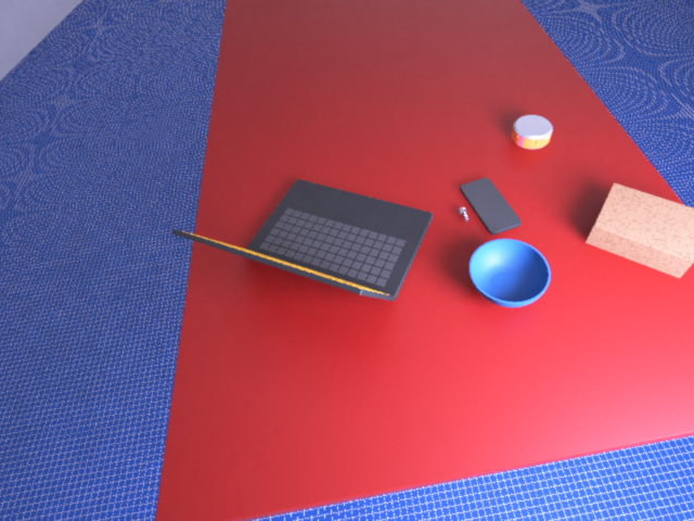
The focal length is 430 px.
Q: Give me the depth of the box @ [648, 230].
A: 71 centimetres.
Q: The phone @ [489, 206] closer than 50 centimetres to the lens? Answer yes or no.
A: No.
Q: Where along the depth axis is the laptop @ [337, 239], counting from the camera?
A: 84 centimetres.
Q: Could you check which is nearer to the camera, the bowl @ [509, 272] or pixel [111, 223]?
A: The bowl @ [509, 272].
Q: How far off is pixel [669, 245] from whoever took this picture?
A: 68 centimetres.
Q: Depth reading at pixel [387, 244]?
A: 81 centimetres.
